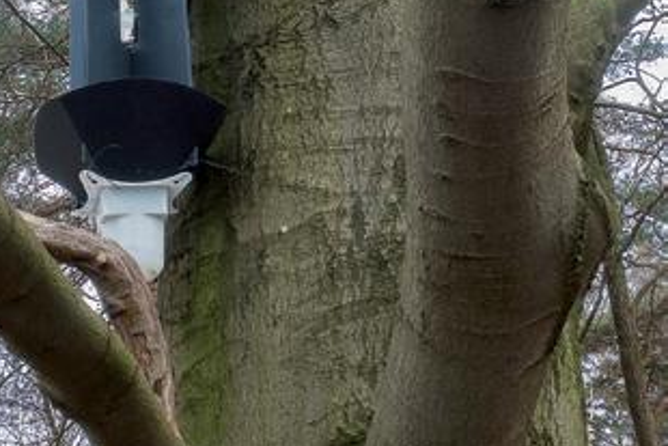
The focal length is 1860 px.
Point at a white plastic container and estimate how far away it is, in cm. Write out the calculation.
Pixel: (134, 214)
Endpoints: (80, 173), (164, 238)
Span in pixels = sqrt((164 - 80)^2 + (238 - 173)^2) = 106 px
Actual span ≈ 16.0 cm
Distance from the camera = focal length * actual span / span in pixels = 1860 * 16.0 / 106 = 280.8 cm
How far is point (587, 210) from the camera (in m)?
2.188
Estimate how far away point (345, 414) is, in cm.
254.7
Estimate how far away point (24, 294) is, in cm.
199.9
